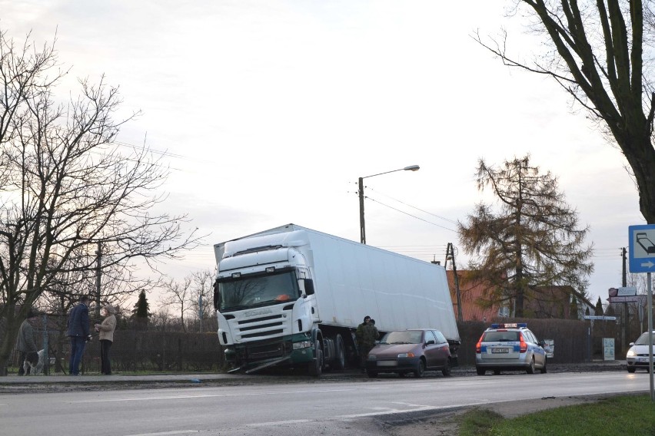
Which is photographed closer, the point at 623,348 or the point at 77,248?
the point at 77,248

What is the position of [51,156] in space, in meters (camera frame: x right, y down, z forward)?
(-7.49, -1.68, 24.67)

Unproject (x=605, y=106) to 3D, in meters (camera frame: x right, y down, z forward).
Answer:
(4.94, -1.99, 16.20)

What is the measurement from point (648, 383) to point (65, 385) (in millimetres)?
14870

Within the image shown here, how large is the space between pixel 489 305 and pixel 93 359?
35.7 metres

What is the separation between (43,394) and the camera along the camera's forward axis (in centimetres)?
1425

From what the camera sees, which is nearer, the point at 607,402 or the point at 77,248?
the point at 607,402

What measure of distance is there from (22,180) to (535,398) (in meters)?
14.9

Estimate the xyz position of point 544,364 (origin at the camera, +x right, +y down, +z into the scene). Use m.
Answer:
(7.65, 5.16, 32.09)

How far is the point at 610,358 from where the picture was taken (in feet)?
189

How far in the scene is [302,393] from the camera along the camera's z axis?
15562mm

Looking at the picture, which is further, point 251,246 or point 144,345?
point 144,345

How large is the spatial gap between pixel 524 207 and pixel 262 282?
131 feet

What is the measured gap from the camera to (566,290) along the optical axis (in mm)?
59188

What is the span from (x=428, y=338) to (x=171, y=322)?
48672 millimetres

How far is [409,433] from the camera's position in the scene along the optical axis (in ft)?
34.4

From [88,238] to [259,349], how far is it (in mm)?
5594

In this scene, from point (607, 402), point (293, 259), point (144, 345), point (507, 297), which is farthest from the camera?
point (507, 297)

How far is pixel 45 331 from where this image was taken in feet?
100

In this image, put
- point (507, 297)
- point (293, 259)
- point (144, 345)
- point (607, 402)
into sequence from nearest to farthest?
point (607, 402) → point (293, 259) → point (144, 345) → point (507, 297)

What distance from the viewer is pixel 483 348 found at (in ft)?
97.8

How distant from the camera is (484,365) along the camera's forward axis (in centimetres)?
2984

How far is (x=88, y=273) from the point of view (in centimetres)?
2517
